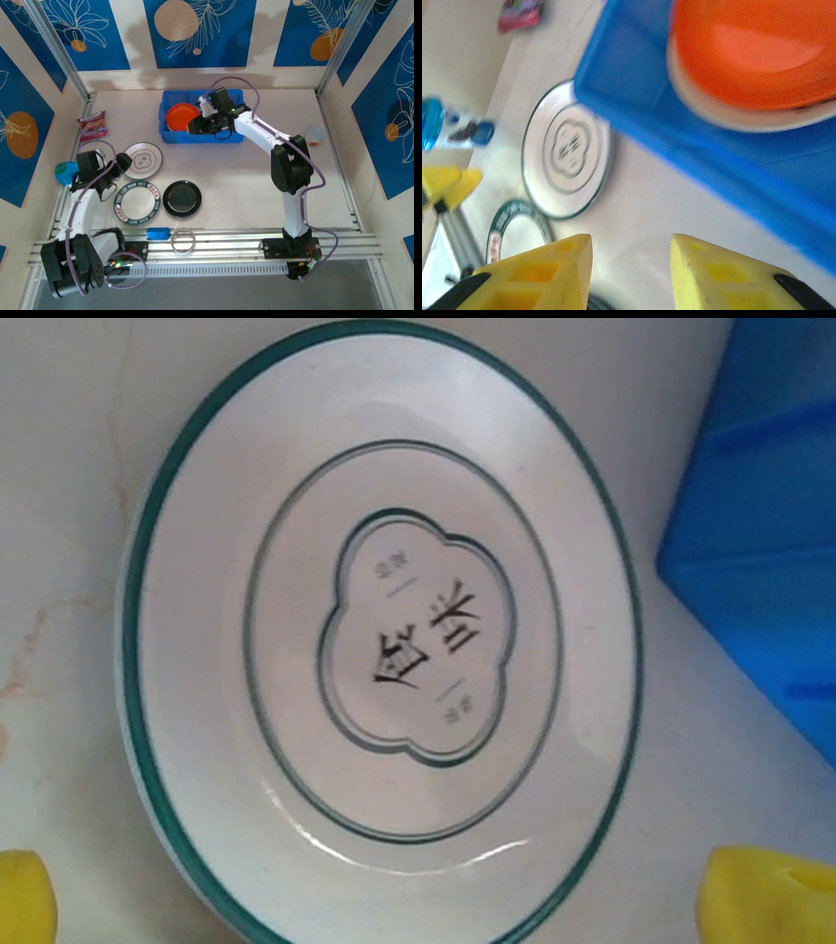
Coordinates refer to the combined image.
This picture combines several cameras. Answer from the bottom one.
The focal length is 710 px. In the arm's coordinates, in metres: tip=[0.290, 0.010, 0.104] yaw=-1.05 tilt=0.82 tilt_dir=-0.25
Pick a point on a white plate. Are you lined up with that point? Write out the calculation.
White plate: pixel (381, 658)
Where the gripper would land if it went straight down: (175, 818)
Error right in the picture ≈ 0.063 m
Error up in the picture ≈ 0.035 m
Picture right, in the arm's axes = (cos(yaw), sin(yaw)) = (cos(-1.05), sin(-1.05)) = (0.498, -0.867)
Picture up, in the arm's axes = (-sin(yaw), cos(yaw)) = (0.867, 0.498)
Move = error right × picture right + error up × picture up = 0.063 × (0.498, -0.867) + 0.035 × (0.867, 0.498) = (0.062, -0.037) m
Target = tip + move = (0.290, 0.010) + (0.062, -0.037) = (0.352, -0.027) m
Length of the move = √(0.062² + (-0.037)²) = 0.072 m
Lined up (within 0.02 m)? 0.072 ≥ 0.02, so no
